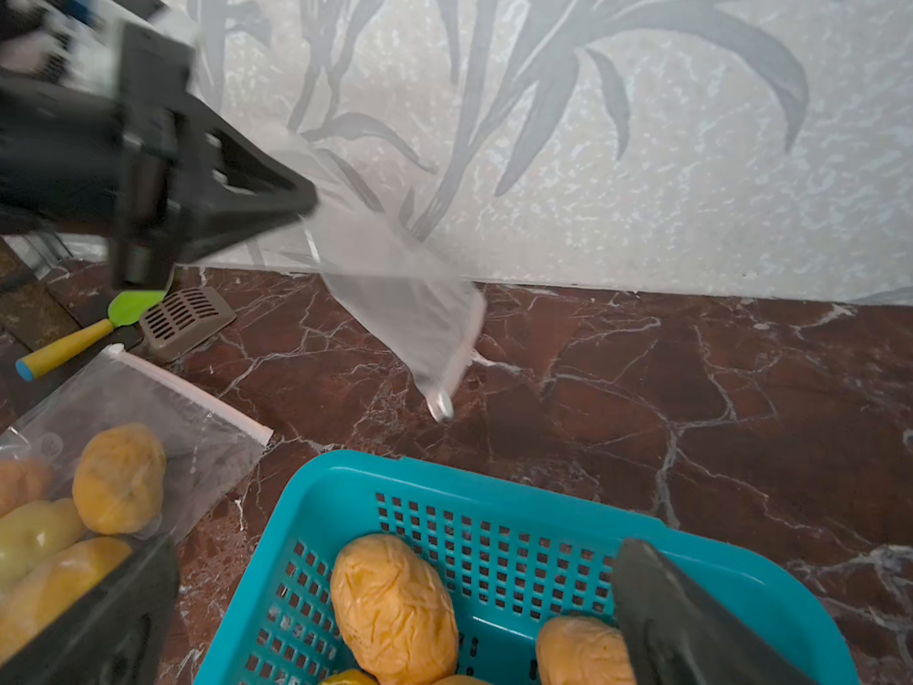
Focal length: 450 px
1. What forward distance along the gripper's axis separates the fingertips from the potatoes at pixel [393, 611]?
8.7cm.
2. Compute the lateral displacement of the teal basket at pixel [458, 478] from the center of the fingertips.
3.7cm to the right.
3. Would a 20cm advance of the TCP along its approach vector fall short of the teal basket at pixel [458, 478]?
No.
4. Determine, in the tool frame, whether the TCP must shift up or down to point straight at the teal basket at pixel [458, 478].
Down.
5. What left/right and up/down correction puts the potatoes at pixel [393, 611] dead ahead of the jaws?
0.0cm to the left, then 16.3cm down.
